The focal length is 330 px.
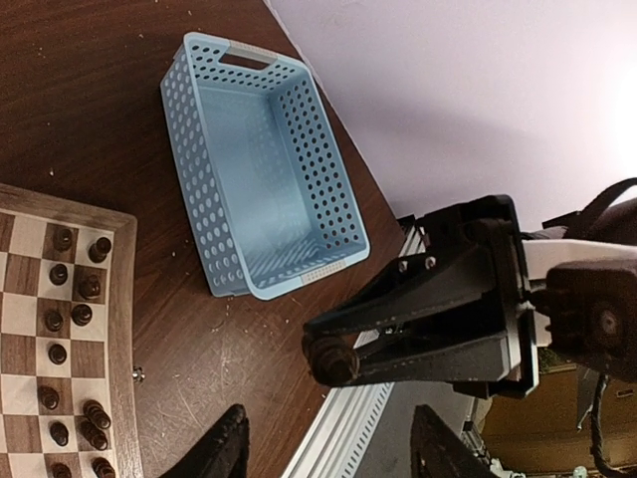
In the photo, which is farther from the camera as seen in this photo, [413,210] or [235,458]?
[413,210]

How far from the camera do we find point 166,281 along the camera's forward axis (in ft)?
1.011

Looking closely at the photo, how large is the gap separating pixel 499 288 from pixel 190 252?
0.302 metres

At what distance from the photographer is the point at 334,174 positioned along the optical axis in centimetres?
45.2

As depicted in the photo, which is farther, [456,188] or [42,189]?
[456,188]

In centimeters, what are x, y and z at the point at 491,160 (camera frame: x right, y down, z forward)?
(33.4, -18.0, 61.2)

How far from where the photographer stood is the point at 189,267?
332 millimetres

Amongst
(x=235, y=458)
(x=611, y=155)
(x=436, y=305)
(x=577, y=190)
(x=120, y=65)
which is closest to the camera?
(x=235, y=458)

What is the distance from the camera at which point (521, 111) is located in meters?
0.527

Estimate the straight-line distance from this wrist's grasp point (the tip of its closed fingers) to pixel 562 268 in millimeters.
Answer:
92

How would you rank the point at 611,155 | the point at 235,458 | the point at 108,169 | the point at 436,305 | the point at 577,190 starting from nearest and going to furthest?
the point at 235,458 < the point at 436,305 < the point at 108,169 < the point at 611,155 < the point at 577,190

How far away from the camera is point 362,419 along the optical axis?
0.474 metres

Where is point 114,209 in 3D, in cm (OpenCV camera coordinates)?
(-20.6, -3.8, 28.1)

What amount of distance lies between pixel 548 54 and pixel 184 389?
2.430 feet

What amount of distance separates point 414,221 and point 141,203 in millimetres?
612

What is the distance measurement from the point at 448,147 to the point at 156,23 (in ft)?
1.878

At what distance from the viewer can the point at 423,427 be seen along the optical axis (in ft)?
0.265

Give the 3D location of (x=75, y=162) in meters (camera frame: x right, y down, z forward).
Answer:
(-0.243, -0.083, 0.253)

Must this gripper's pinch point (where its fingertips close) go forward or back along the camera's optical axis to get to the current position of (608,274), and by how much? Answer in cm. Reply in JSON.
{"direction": "back", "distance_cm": 1.8}

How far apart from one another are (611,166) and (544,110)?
184 mm

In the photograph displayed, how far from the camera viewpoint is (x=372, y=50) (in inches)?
23.12

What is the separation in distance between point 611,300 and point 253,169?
417mm

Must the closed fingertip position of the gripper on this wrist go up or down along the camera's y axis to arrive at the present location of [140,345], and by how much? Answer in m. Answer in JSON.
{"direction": "down", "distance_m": 0.036}

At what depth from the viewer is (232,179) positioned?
39.9 cm

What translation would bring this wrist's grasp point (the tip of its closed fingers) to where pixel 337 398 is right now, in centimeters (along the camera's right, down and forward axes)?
(1.4, 16.0, 35.3)

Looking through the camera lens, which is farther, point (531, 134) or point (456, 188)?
point (456, 188)

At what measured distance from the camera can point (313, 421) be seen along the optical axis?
0.404m
